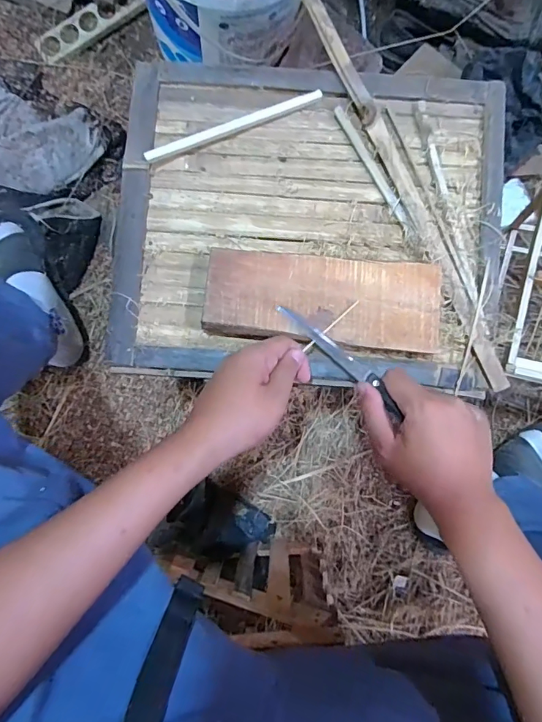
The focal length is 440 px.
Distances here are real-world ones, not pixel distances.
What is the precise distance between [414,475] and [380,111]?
0.375 m

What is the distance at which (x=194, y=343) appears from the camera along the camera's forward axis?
459mm

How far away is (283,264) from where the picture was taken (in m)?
0.431

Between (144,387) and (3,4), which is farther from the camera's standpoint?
(3,4)

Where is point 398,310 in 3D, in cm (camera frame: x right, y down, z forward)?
(12.6, -5.0, 42.6)

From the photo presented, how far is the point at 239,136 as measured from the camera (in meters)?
0.471

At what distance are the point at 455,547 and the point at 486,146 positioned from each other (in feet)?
1.323

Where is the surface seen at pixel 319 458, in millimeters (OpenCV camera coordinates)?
(83, 161, 754)

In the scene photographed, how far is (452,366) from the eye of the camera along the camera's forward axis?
451mm

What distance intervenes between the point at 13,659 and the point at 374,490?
0.619 metres

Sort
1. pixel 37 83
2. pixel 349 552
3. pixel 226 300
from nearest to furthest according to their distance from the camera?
1. pixel 226 300
2. pixel 349 552
3. pixel 37 83

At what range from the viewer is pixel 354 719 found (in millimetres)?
383

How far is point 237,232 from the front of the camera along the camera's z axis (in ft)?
1.529

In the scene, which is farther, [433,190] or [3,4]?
[3,4]

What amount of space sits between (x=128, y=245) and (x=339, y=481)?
19.93 inches

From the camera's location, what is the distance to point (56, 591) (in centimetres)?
28.1

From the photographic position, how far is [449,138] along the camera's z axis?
46.0cm

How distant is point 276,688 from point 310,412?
0.422 m

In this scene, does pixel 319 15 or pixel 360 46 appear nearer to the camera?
pixel 319 15

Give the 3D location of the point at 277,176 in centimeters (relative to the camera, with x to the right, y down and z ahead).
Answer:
(0.7, -19.8, 45.8)

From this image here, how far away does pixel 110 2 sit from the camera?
0.825m

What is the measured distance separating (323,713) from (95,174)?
843mm

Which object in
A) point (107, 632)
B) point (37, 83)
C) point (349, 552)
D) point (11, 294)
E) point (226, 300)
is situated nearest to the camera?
point (107, 632)
